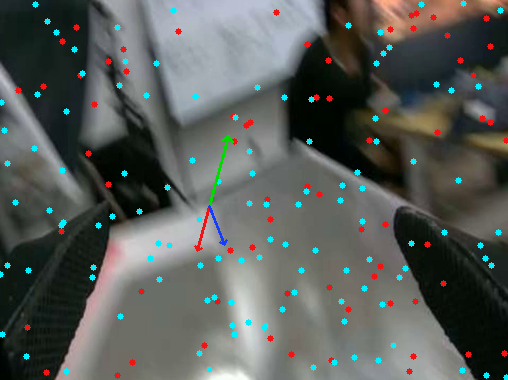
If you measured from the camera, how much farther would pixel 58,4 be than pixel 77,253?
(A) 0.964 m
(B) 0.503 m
A
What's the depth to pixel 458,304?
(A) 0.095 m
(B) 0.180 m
A
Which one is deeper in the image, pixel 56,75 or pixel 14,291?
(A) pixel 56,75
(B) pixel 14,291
A
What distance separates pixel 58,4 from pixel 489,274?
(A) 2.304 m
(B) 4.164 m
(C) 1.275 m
C
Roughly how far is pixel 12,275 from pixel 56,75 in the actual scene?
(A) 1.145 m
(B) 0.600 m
A
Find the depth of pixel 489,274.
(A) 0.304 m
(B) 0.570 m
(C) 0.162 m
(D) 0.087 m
D
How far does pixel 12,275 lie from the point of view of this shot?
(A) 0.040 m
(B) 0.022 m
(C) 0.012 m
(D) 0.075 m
D
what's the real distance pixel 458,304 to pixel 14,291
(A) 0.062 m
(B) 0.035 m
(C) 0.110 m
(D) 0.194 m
C
